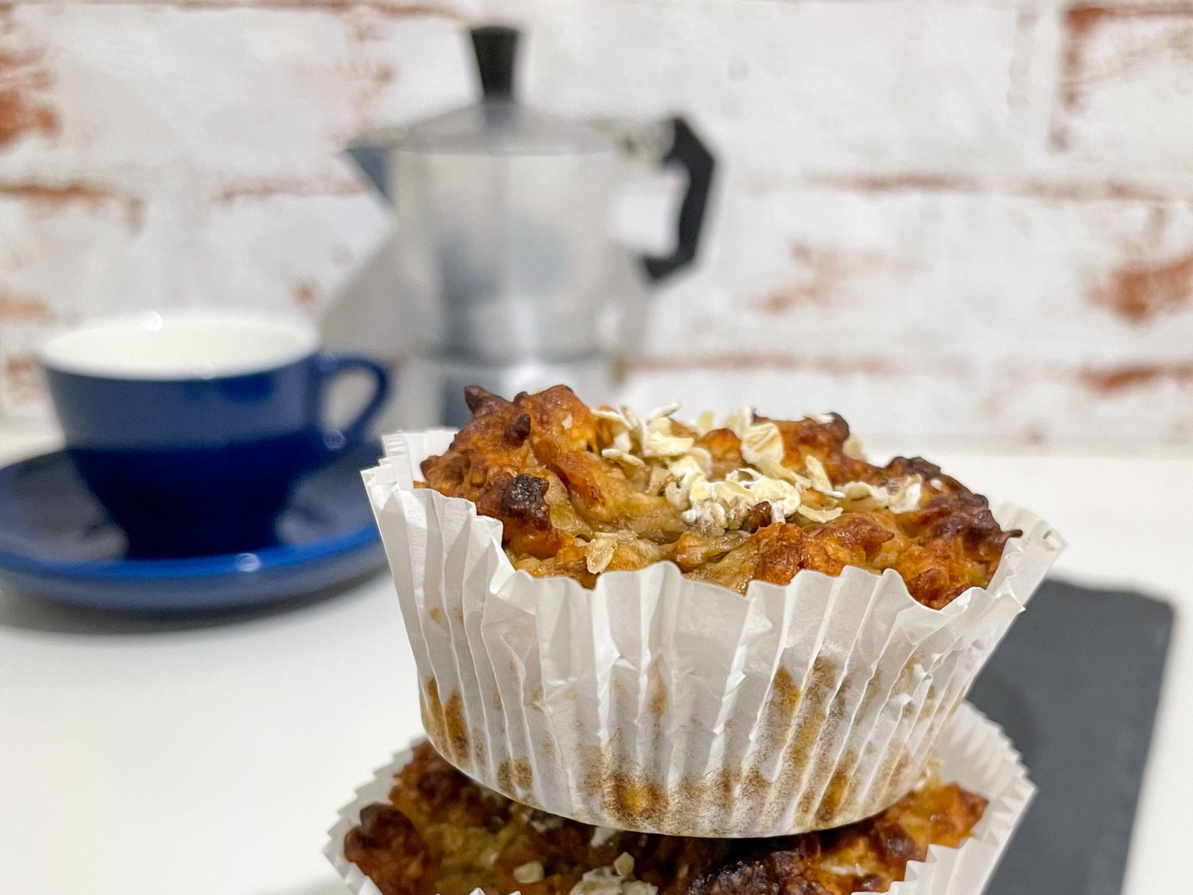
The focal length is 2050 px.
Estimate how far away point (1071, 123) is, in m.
0.79
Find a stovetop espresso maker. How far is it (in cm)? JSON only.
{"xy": [519, 238], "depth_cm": 73.2}
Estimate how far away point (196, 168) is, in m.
0.79
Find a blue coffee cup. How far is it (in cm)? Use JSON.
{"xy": [198, 422], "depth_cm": 62.7}
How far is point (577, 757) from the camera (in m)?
0.39
